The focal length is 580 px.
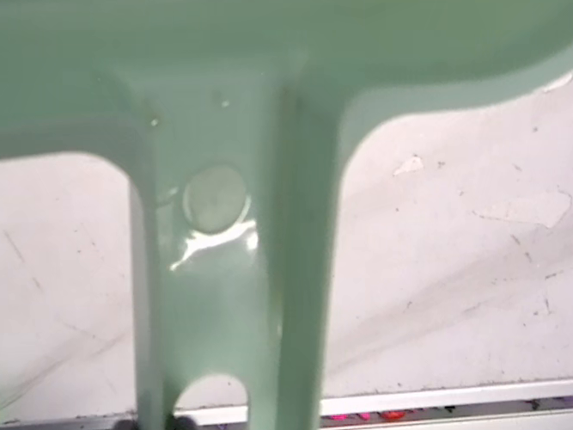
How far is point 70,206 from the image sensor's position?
0.191m

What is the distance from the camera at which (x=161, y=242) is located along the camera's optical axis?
0.081m

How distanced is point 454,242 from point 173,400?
0.509 ft

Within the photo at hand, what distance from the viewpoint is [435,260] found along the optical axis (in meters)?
0.228

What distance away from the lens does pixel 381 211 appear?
0.696 feet

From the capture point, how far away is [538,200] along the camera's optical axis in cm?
22.0

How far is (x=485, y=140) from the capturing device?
0.204 m

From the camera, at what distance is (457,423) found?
0.285 meters

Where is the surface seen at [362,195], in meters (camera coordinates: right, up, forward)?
(0.023, 0.007, 0.207)

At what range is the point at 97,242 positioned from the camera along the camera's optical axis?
20.1cm

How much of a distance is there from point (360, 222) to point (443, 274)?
0.039m

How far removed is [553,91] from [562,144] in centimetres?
1.9

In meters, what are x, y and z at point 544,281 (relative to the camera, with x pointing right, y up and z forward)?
(0.089, -0.020, 0.241)

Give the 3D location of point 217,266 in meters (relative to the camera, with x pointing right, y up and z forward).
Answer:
(-0.011, -0.007, 0.087)

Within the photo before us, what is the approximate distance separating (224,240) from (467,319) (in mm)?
179

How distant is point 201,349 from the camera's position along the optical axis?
90mm
